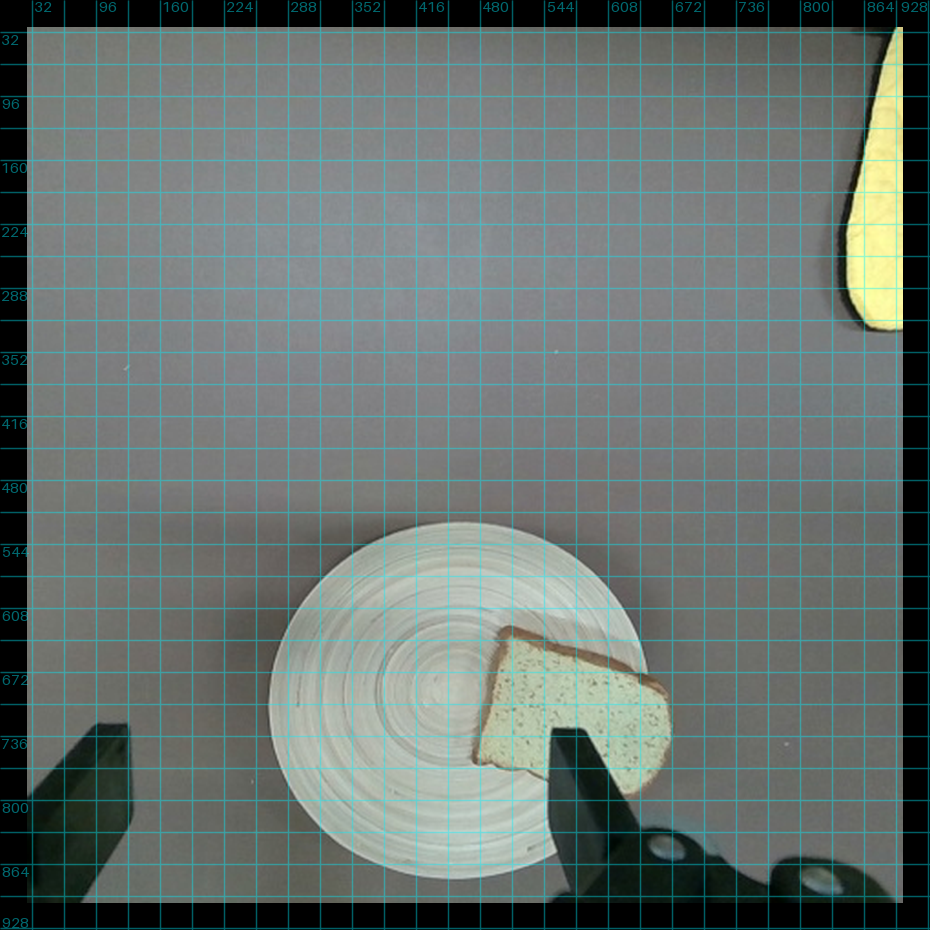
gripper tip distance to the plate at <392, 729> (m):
0.448
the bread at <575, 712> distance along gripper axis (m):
0.373
